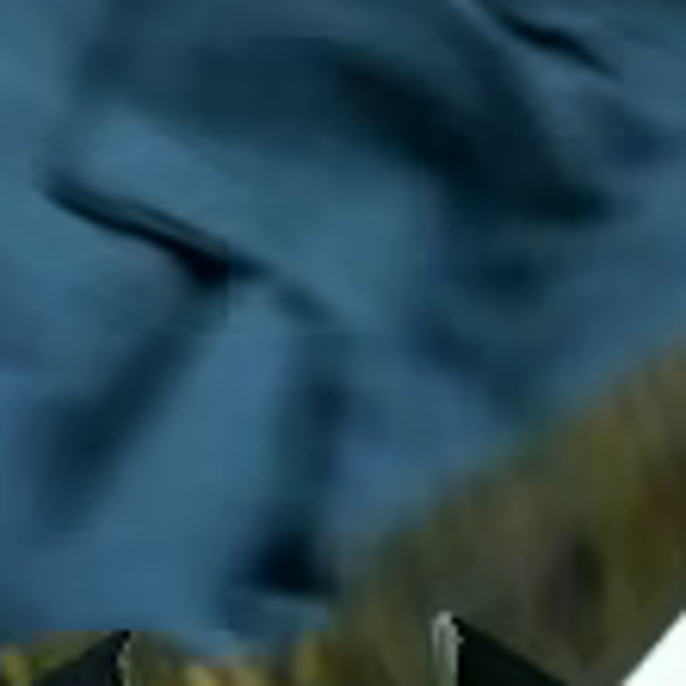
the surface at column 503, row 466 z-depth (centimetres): 60.2
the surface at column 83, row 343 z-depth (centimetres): 47.2
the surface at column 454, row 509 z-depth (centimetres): 57.3
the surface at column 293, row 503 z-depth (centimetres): 50.9
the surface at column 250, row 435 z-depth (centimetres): 50.3
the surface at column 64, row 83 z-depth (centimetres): 48.9
